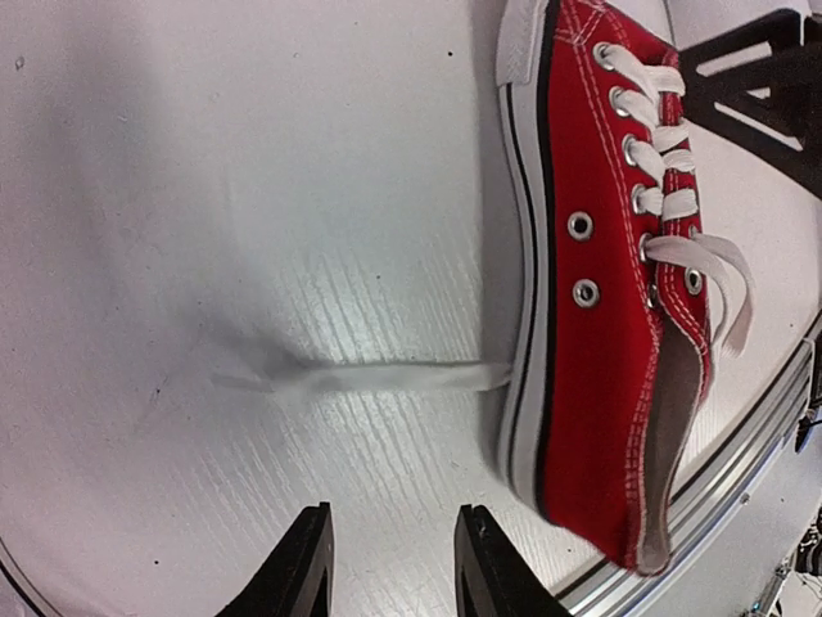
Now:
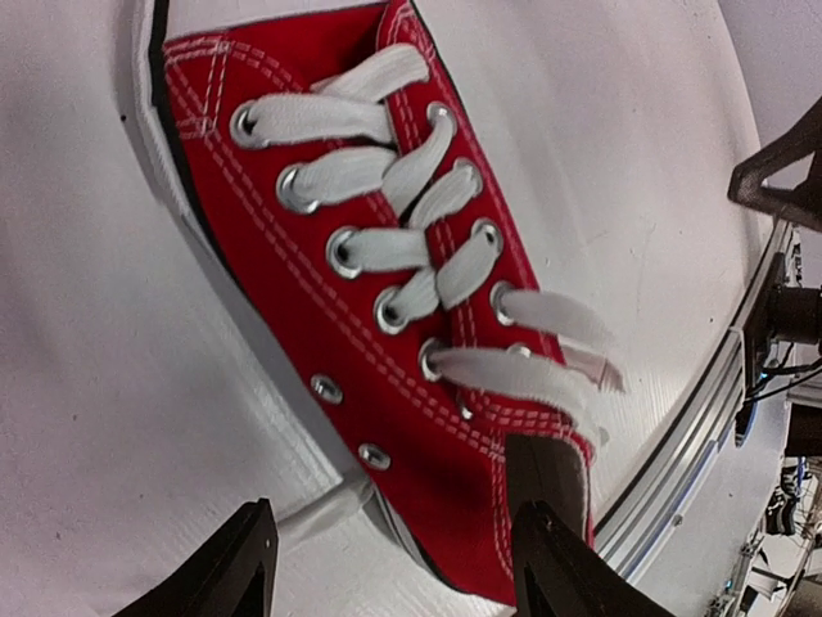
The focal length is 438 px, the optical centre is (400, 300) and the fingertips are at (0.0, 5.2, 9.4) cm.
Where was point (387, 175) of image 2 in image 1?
[656, 128]
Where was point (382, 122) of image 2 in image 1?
[657, 103]
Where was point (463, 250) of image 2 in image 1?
[682, 191]
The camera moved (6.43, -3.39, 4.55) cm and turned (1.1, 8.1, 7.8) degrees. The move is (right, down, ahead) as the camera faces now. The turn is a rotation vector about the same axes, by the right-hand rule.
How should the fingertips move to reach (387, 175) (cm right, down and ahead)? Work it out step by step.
Match in image 1: (656, 128)
Lens distortion: too large to triangulate
Estimated depth ≈ 9.2 cm
Right of the camera = (x − centre x) × depth / focal length = (387 − 400) × 9.2 / 438 = -0.3 cm
Down from the camera = (y − centre y) × depth / focal length = (175 − 300) × 9.2 / 438 = -2.6 cm
Offset = (right, down, depth) − fingertips = (-0.3, -2.6, 9.2) − (0.0, 5.2, 9.4) = (-0.3, -7.8, -0.2) cm
Would closing now pinch that exact spot? no
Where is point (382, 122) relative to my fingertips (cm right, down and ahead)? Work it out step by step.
Match in image 1: (657, 103)
Lens distortion: too large to triangulate
Estimated depth ≈ 9.2 cm
Right of the camera ≈ -0.4 cm
Down from the camera ≈ -4.0 cm
Offset = (right, down, depth) − fingertips = (-0.4, -4.0, 9.2) − (0.0, 5.2, 9.4) = (-0.4, -9.2, -0.2) cm
Would closing now pinch that exact spot? no
